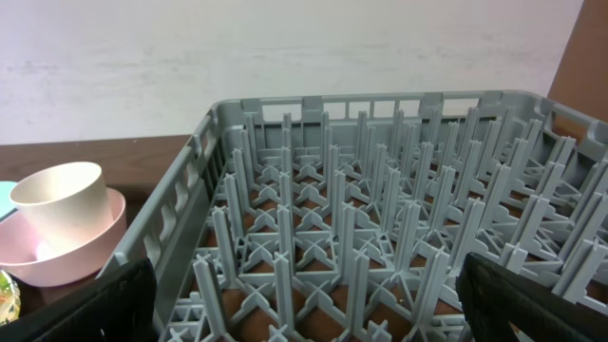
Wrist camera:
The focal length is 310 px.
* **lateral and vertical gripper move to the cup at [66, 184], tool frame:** 249 mm left, 77 mm down
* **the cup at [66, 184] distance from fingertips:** 337 mm
